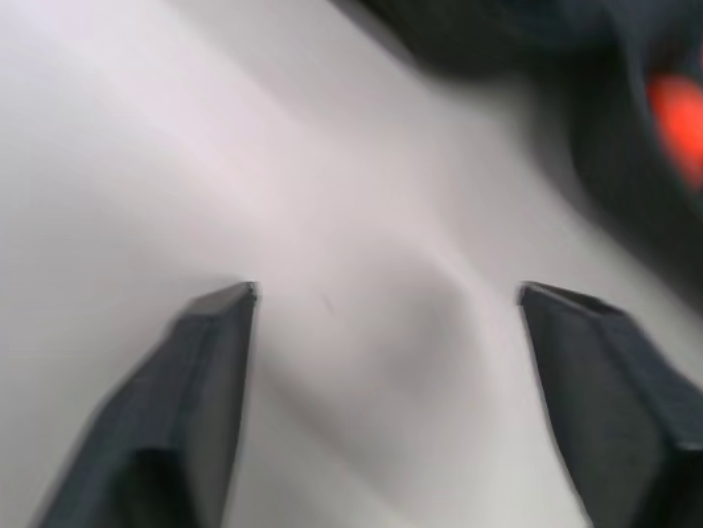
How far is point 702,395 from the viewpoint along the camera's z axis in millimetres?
64

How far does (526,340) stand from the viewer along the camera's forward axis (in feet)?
0.40

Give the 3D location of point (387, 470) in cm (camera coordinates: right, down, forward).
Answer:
(0.7, 4.1, 10.2)

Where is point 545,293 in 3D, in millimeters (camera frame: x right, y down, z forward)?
(35, 5, 95)

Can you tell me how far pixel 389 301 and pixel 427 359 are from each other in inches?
0.60

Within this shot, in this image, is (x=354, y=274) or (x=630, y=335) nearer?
(x=630, y=335)

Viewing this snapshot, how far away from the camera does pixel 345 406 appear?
0.10m

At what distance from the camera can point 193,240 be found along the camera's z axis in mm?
107

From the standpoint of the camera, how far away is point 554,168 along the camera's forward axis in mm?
148

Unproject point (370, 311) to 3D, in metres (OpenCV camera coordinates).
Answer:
(0.004, 0.010, 0.116)

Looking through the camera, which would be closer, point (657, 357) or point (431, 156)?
point (657, 357)

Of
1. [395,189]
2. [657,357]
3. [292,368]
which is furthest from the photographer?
[395,189]

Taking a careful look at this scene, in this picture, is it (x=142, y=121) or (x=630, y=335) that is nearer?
(x=630, y=335)

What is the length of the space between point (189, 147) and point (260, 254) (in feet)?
0.09

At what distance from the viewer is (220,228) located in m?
0.11

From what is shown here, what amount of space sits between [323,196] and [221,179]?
0.076 ft

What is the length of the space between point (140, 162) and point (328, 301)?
0.162 ft

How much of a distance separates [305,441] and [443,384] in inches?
1.29

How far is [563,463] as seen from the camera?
82 mm

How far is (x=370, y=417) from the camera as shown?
10.6 cm

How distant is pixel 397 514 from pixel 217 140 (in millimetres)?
87

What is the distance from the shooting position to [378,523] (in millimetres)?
96

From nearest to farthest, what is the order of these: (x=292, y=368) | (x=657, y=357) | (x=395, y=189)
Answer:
(x=657, y=357) < (x=292, y=368) < (x=395, y=189)
